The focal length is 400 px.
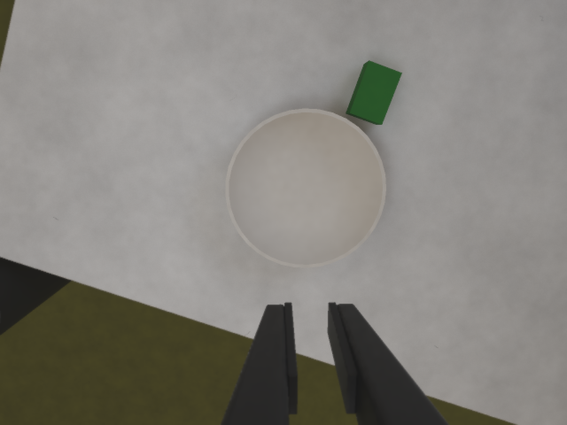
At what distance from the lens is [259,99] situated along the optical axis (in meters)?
0.353

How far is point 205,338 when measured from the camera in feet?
4.657

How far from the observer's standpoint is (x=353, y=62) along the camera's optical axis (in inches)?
13.71

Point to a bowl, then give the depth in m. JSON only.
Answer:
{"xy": [306, 188], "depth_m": 0.366}

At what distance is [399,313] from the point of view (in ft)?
1.309

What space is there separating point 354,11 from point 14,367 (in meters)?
1.647

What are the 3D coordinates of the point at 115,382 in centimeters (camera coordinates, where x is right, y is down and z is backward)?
(-60.2, 61.1, -144.9)

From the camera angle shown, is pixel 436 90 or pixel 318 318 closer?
pixel 436 90

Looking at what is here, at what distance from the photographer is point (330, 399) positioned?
1.481 meters

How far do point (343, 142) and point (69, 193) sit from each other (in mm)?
250

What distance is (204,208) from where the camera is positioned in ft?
1.222

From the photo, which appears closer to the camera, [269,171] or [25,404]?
[269,171]

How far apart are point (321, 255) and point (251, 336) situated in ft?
0.375

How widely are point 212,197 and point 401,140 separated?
17.9 centimetres

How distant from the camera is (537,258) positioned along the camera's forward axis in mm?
390

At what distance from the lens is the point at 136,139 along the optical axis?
14.10 inches

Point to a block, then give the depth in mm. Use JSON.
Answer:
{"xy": [373, 93], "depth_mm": 334}

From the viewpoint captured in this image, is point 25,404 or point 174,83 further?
point 25,404

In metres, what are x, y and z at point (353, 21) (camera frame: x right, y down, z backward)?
(0.059, -0.161, -0.341)
